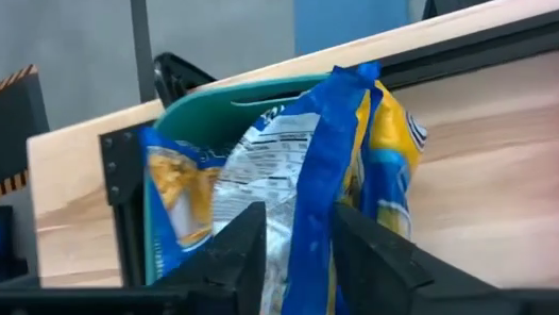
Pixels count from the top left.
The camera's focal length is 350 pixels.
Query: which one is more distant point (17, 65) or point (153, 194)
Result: Point (17, 65)
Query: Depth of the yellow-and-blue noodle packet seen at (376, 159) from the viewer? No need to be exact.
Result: 0.14 m
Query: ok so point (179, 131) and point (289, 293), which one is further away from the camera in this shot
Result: Point (179, 131)
